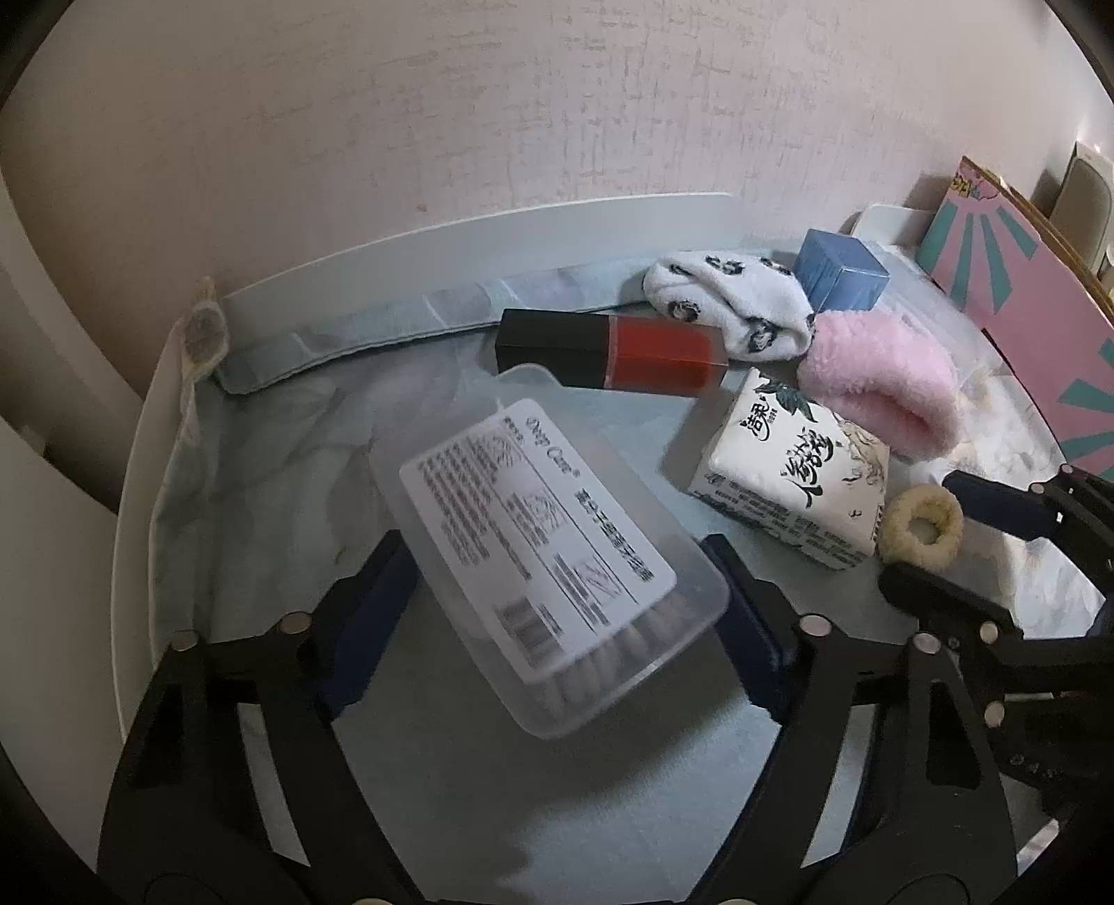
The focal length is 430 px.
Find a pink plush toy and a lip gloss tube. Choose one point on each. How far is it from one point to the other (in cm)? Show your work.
Pink plush toy: pixel (876, 372), depth ≈ 15.1 cm
Lip gloss tube: pixel (663, 356), depth ≈ 17.2 cm
Gap across the image ≈ 9.7 cm
Depth gap = 17.2 - 15.1 = 2.1 cm
Distance = sqrt(gap across the image^2 + depth gap^2) = sqrt(9.7^2 + 2.1^2) = 9.9 cm
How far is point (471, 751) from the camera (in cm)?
12.0
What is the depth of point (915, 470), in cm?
16.8
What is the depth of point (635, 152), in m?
0.155
